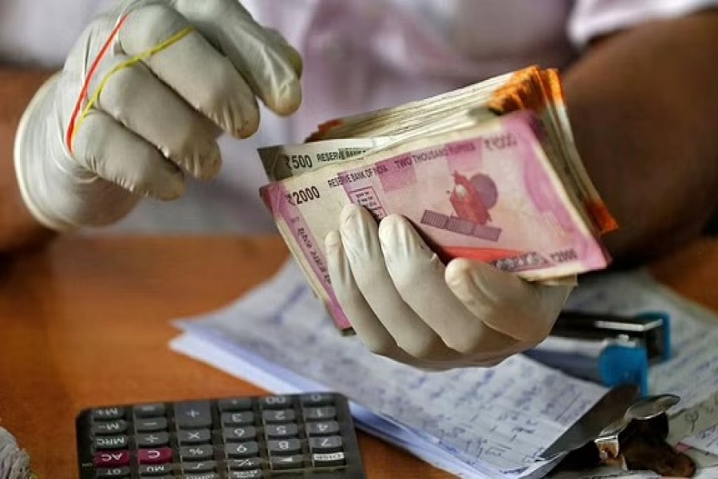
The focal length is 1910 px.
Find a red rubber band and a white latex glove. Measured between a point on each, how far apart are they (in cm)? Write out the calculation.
Red rubber band: at (88, 79), depth ≈ 88.6 cm
White latex glove: at (432, 298), depth ≈ 82.8 cm
Difference in the image plane ≈ 18.6 cm
Depth difference = 88.6 − 82.8 = 5.8 cm
Straight-line distance = √(difference in the image plane² + depth difference²) = √(18.6² + 5.8²) = 19.5 cm
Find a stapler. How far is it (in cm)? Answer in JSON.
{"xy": [607, 346], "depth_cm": 96.1}
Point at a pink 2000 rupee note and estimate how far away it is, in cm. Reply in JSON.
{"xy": [447, 204], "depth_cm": 81.3}
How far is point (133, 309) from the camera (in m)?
1.057
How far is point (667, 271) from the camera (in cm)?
110.1
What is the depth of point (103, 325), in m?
1.035
